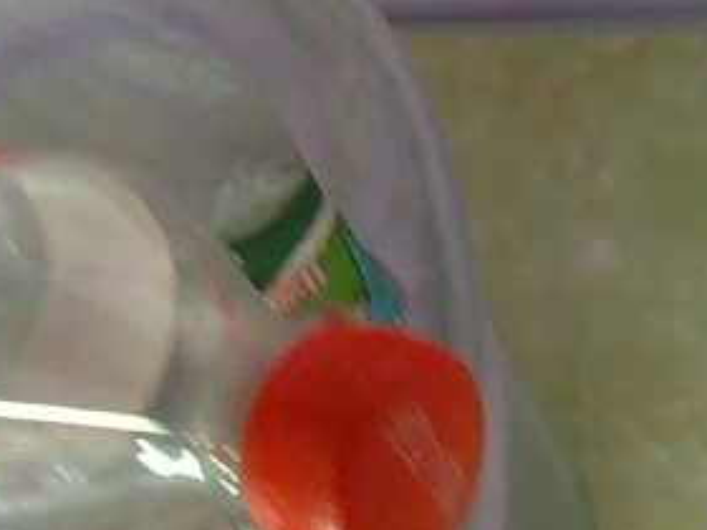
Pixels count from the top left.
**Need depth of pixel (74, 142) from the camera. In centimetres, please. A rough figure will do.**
31 centimetres

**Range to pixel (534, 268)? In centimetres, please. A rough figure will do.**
44 centimetres

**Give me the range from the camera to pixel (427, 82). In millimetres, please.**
502 millimetres

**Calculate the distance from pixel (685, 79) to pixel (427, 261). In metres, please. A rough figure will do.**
0.34 metres

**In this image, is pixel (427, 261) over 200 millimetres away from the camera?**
no

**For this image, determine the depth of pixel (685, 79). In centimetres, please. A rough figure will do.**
45 centimetres

